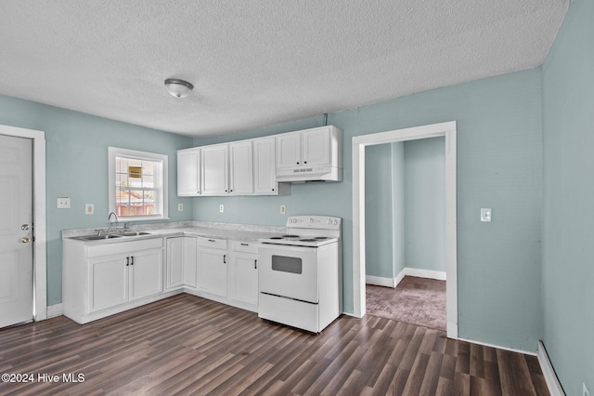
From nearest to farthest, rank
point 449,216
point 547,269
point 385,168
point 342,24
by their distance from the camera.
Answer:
point 342,24 → point 547,269 → point 449,216 → point 385,168

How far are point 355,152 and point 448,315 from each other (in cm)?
197

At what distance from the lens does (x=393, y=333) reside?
3.01 meters

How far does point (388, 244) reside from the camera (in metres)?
4.69

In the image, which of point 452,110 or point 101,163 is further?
point 101,163

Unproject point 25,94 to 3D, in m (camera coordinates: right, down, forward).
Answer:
(-2.89, -1.10, 3.09)

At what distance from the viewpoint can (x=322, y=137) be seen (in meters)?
3.39

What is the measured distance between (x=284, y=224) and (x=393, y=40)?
2683 mm

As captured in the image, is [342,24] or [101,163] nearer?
[342,24]

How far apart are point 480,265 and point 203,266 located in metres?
3.35

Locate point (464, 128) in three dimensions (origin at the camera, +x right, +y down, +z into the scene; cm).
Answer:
(162, -67, 281)

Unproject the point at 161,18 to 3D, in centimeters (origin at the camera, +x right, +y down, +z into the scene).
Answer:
(-84, -111, 180)

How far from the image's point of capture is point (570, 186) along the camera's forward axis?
1.74 meters

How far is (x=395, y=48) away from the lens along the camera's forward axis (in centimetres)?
218

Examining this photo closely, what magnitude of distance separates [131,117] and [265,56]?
8.41 ft

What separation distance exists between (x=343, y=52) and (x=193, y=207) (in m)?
3.95

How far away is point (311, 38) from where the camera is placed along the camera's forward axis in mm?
2037

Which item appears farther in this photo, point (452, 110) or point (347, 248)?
point (347, 248)

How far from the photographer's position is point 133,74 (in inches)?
102

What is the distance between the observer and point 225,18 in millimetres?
1803

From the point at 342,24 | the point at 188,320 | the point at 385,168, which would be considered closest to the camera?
the point at 342,24

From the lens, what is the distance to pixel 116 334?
9.84 ft

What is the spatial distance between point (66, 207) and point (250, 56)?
3058mm
